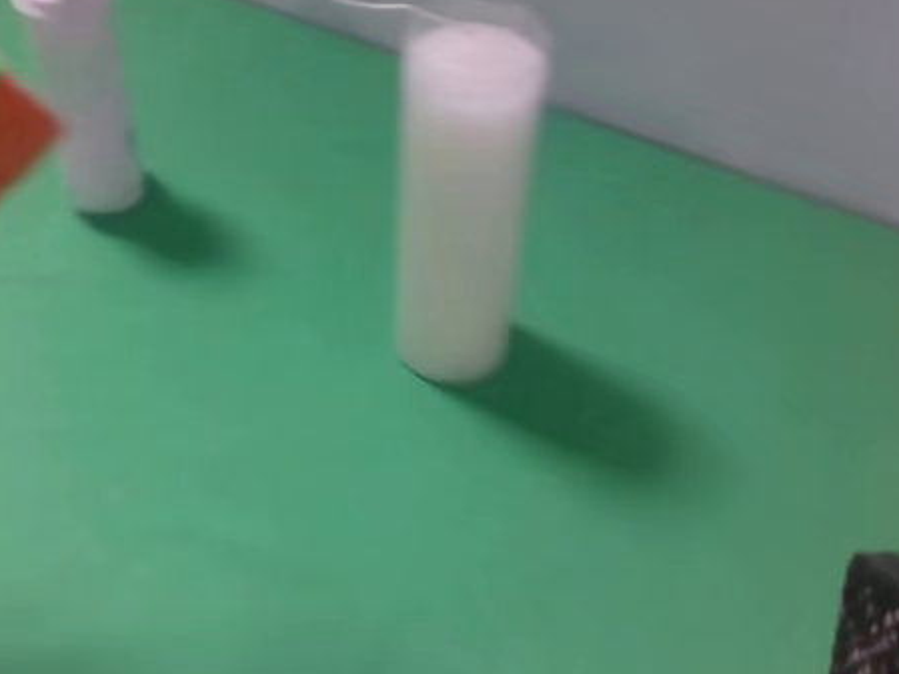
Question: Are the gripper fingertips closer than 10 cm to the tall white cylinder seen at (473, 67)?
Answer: no

